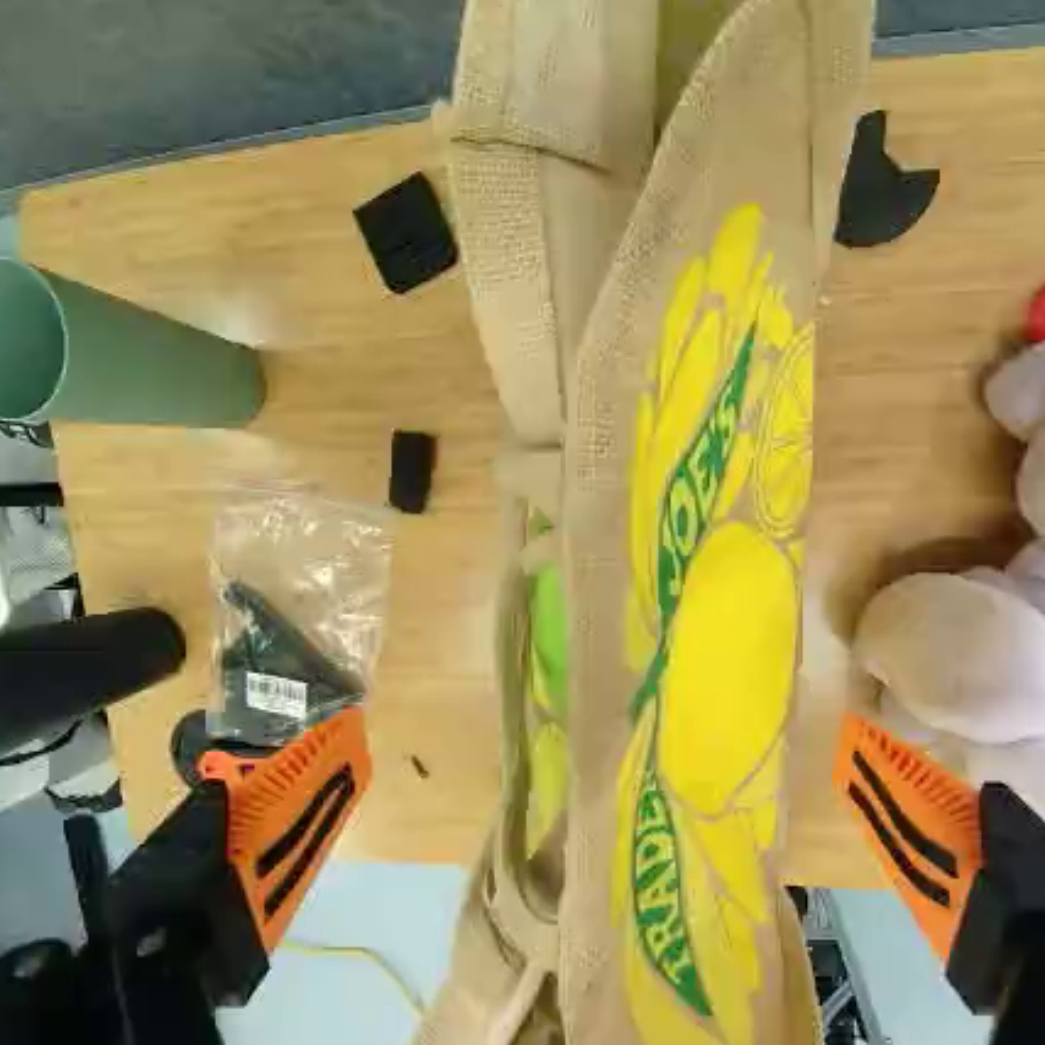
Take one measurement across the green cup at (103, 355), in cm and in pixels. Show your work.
Actual size ≈ 7.5 cm
Endpoints: (79, 421), (124, 302)
Apparent size = √((124 − 79)² + (421 − 302)²) = 127 px
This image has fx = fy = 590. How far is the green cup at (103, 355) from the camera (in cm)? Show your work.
Depth = focal length × actual size / apparent size = 590 × 7.5 / 127 = 34.8 cm
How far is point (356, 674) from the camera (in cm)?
49.4
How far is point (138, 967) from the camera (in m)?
0.072
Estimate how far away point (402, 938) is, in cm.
135.8
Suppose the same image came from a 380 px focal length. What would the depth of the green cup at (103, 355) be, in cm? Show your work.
Depth = focal length × actual size / apparent size = 380 × 7.5 / 127 = 22.4 cm
